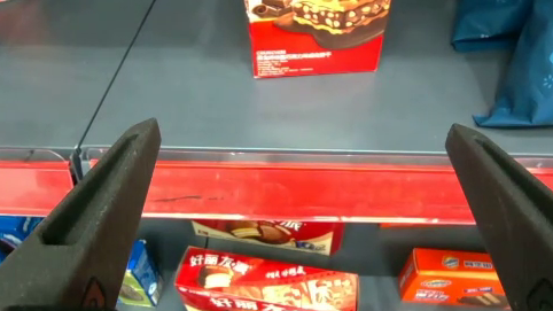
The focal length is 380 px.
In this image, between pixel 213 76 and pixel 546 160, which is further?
pixel 213 76

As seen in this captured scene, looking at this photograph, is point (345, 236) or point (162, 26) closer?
point (162, 26)

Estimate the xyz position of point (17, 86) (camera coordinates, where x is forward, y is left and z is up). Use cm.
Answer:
(29.5, 20.6, 5.5)

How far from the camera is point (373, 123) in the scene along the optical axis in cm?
26.0

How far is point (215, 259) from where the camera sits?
0.53m

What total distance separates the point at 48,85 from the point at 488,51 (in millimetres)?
364

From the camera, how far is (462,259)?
0.53 metres

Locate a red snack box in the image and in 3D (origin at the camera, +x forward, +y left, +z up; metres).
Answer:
(270, 289), at (0.502, 0.009, -0.178)

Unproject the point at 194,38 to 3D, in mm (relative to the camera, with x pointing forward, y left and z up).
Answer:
(336, 75, 106)

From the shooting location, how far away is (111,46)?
330 mm

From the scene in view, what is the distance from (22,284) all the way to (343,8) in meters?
0.24

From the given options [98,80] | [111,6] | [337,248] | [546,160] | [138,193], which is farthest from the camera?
[337,248]

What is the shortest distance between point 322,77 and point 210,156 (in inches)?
4.46

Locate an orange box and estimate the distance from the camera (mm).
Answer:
(453, 275), 523 mm

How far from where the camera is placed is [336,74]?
0.974 ft

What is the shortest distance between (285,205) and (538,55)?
0.603 ft

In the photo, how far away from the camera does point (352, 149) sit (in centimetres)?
24.4

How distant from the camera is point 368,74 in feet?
0.97

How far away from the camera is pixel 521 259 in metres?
0.09
